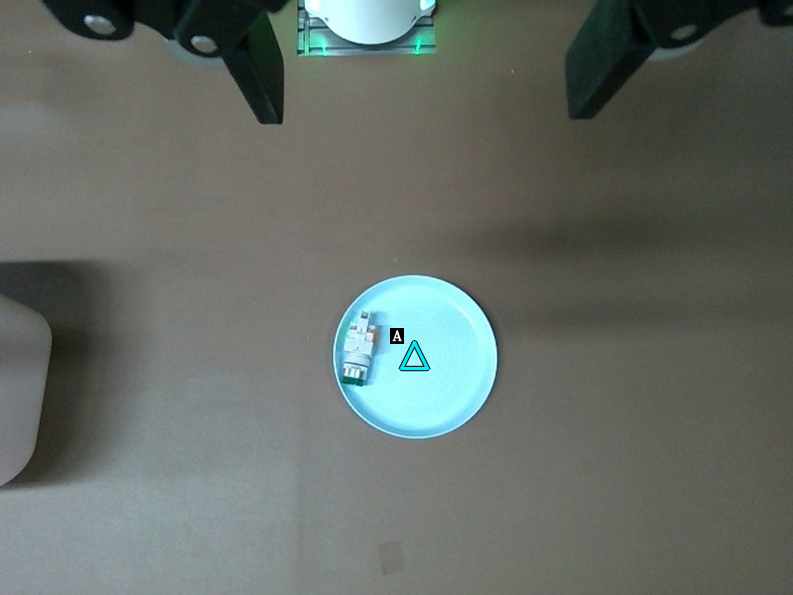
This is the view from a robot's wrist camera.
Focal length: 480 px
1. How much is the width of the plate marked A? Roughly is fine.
Around 19 centimeters across.
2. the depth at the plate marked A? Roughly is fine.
Approximately 56 centimeters.
